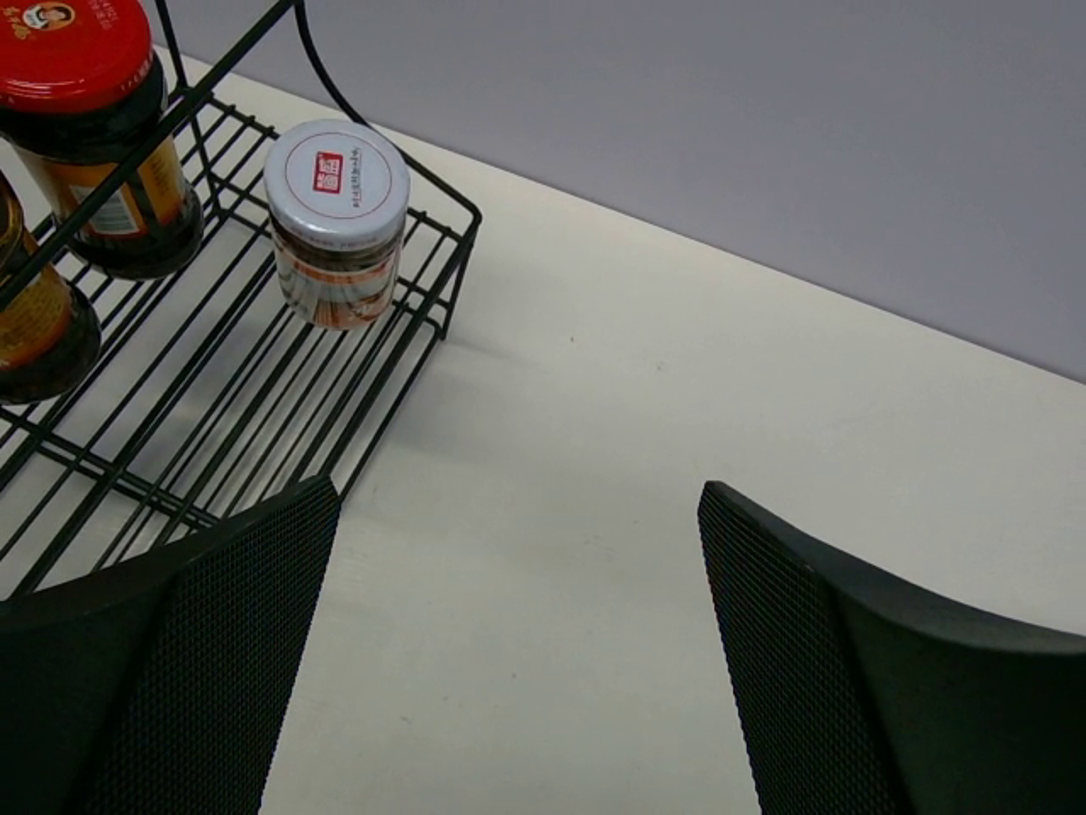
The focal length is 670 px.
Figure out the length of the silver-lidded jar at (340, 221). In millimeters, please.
104mm.
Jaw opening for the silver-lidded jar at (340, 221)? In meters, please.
I'd estimate 0.056m.
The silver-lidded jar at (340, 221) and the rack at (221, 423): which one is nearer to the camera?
The silver-lidded jar, it seems.
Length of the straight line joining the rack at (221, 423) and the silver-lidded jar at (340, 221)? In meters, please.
About 0.246m.
